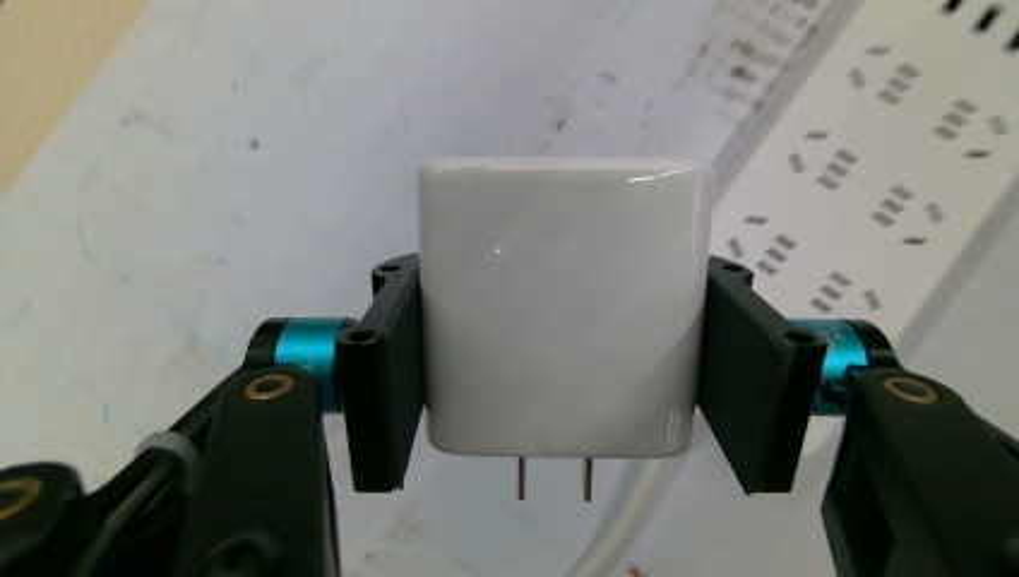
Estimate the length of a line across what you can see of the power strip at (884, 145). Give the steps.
Actual span: about 8.6 cm
Endpoints: (803, 87), (987, 219)
Apparent span = sqrt((987 - 803)^2 + (219 - 87)^2) = 226 px
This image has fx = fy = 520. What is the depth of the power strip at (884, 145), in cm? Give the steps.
Distance = focal length * actual span / apparent span = 520 * 8.6 / 226 = 19.8 cm
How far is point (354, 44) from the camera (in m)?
0.255
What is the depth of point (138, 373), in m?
0.249
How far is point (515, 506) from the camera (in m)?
0.232
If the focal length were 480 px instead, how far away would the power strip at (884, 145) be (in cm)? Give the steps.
Distance = focal length * actual span / apparent span = 480 * 8.6 / 226 = 18.3 cm
